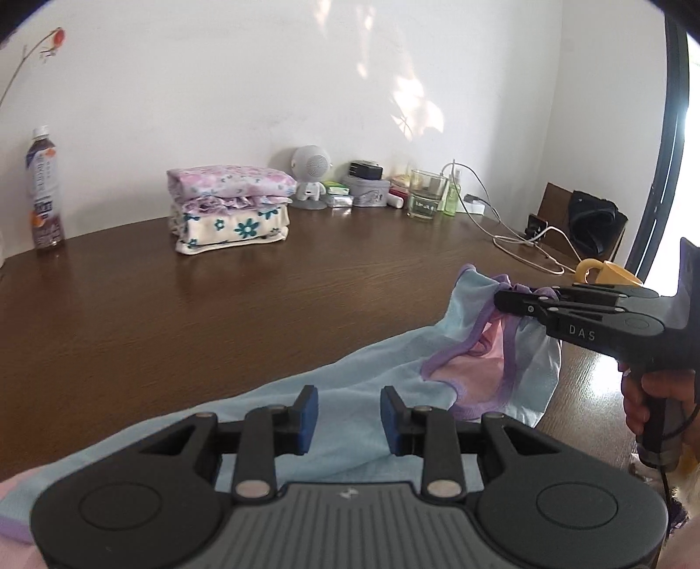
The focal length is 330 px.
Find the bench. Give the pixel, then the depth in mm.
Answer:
(183, 302), 299 mm

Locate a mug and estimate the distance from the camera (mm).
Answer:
(608, 273), 458 mm

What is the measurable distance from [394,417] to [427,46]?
3.134 feet

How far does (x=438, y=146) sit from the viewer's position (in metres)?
0.86

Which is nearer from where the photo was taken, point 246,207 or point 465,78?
point 246,207

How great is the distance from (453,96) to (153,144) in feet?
2.72

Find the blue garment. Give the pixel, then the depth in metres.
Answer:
(351, 385), 0.230 metres

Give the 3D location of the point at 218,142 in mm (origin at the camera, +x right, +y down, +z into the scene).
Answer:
(-253, -334, 523)

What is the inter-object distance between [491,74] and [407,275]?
3.171 feet

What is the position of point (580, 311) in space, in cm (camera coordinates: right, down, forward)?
(15.5, -0.3, 17.9)

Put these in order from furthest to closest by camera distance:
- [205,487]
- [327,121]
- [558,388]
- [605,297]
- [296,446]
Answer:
1. [327,121]
2. [558,388]
3. [605,297]
4. [296,446]
5. [205,487]

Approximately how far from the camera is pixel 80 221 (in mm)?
418

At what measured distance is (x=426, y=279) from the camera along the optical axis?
0.43 metres

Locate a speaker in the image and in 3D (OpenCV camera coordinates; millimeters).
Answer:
(311, 178), at (-80, -285, 625)

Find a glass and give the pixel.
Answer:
(425, 194)

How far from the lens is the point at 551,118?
3.824 feet

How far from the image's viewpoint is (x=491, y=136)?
0.98 meters

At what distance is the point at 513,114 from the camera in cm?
98.7

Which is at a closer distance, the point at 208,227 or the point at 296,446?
the point at 296,446

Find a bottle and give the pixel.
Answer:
(42,191)

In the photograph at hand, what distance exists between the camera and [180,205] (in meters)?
0.38

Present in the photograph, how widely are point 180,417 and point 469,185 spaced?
1121mm

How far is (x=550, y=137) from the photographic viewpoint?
1.21 meters
